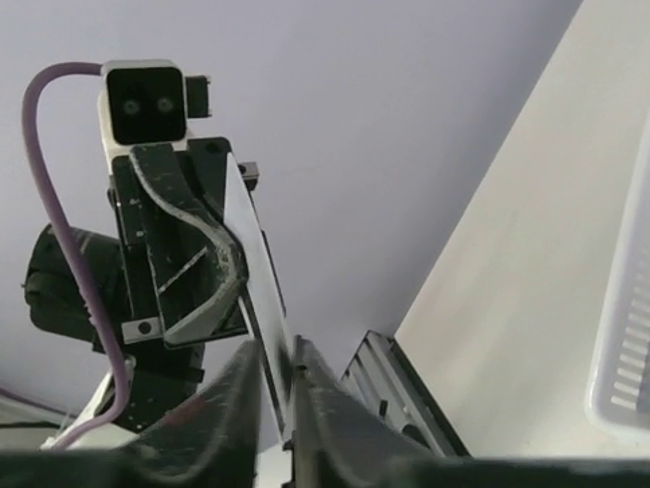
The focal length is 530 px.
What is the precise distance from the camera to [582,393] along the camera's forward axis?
0.406m

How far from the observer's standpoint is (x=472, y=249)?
2.045 feet

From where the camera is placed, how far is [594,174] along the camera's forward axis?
49.5 cm

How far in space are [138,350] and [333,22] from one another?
478mm

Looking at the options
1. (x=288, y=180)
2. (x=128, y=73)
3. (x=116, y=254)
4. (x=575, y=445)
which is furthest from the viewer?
(x=288, y=180)

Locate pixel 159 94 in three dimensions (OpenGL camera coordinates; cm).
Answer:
(-9.0, 8.0, -28.3)

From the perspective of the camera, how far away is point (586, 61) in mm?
573

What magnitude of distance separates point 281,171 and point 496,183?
0.865 feet

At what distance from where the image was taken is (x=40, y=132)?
23.87 inches

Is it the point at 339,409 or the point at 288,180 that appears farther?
the point at 288,180

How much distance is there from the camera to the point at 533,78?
2.365 ft

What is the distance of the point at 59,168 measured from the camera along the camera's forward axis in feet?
2.043

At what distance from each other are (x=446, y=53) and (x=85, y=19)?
17.09 inches

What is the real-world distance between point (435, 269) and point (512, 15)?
332 millimetres

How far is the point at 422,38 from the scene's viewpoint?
677 millimetres

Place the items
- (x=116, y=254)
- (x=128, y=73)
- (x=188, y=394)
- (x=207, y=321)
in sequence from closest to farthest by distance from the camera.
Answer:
(x=207, y=321) → (x=128, y=73) → (x=116, y=254) → (x=188, y=394)

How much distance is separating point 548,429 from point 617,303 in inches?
4.79

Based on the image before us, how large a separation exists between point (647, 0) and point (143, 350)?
55.1 centimetres

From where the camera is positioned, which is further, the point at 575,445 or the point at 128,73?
the point at 575,445

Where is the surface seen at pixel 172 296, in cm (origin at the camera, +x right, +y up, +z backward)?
(-7.0, -2.4, -23.5)

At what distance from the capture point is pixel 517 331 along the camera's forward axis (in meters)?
0.498

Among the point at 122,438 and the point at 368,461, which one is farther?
the point at 122,438

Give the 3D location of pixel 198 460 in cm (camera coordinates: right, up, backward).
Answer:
(-1.7, -2.8, -6.6)
